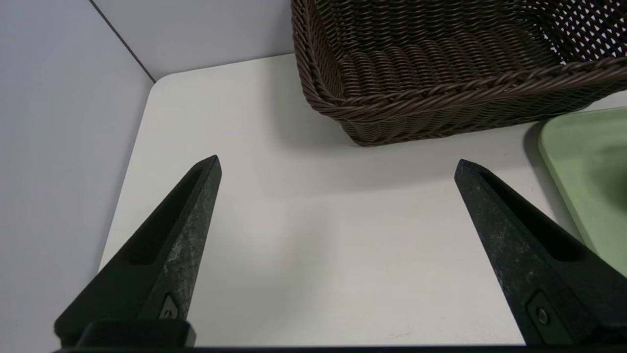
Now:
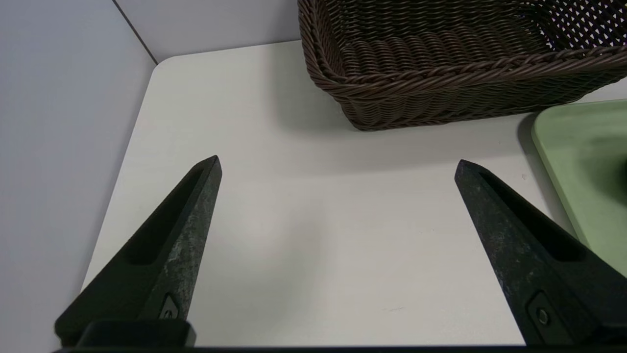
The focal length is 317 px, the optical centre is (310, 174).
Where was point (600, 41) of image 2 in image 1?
[608, 46]
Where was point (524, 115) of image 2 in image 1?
[530, 125]
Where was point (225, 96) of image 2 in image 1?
[223, 114]
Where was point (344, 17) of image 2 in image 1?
[341, 29]
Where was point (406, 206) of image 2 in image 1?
[410, 224]
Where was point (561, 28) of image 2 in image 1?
[566, 32]
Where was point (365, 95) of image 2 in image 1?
[364, 117]
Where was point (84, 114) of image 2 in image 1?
[81, 140]
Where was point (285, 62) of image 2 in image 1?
[283, 76]
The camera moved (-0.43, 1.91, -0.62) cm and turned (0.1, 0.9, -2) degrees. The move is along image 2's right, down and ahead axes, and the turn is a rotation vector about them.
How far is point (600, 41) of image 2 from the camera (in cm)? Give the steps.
Same point in image 1: (608, 46)
Lens distortion: small
With the camera's turn undone = (608, 46) rotated by (-0.1, -0.9, 2) degrees = (603, 59)
Disparity in y = 59 - 41 = 18 px
Pixels from centre = 59 - 174 = -115 px
Depth = (focal length * move down - pixels from centre * move ahead) / disparity = (317 * 1.91 - (-115) * (-0.62)) / 18 = (605.47 - 71.3) / 18 = 534.17 / 18 = 29.7 cm
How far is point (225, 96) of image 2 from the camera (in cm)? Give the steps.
Same point in image 1: (223, 114)
Lens distortion: small
With the camera's turn undone = (223, 114) rotated by (-0.1, -0.9, 2) degrees = (220, 111)
Disparity in y = 111 - 96 = 15 px
Pixels from centre = 111 - 174 = -63 px
Depth = (focal length * move down - pixels from centre * move ahead) / disparity = (317 * 1.91 - (-63) * (-0.62)) / 15 = (605.47 - 39.06) / 15 = 566.41 / 15 = 37.8 cm
